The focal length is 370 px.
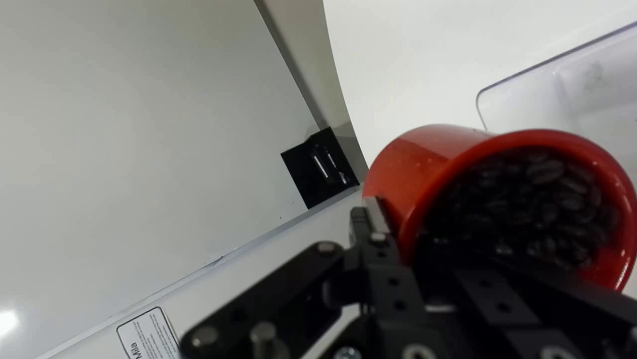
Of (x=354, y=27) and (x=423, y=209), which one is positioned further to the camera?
(x=354, y=27)

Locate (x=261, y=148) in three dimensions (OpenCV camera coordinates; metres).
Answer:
(-0.191, -0.104, 1.215)

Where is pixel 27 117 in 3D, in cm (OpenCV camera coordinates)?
(-80.3, -17.0, 100.8)

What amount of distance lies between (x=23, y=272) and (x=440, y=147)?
1310 mm

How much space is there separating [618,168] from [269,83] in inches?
44.83

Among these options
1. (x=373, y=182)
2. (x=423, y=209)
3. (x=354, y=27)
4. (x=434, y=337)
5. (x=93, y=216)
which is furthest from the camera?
(x=93, y=216)

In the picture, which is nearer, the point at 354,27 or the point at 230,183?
the point at 354,27

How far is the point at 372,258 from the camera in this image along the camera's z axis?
0.380 ft

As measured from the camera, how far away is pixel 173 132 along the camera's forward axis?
1.127 meters

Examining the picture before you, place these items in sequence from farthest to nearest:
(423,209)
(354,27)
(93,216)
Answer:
1. (93,216)
2. (354,27)
3. (423,209)

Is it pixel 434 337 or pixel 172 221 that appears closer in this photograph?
pixel 434 337

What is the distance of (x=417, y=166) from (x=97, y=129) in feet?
3.788

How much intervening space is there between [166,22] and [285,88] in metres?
0.398

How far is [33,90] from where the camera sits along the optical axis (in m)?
1.001

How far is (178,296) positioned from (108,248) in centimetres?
26.3

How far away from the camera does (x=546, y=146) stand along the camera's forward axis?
0.130 metres

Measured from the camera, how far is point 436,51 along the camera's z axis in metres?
0.333

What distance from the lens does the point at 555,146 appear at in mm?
127

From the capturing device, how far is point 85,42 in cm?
102.1

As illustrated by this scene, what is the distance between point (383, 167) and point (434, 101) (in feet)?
0.748

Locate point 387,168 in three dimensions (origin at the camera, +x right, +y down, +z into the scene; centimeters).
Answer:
(3.1, -0.5, 16.6)

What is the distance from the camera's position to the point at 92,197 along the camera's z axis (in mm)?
1086

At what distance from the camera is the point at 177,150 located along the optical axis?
113.8 cm
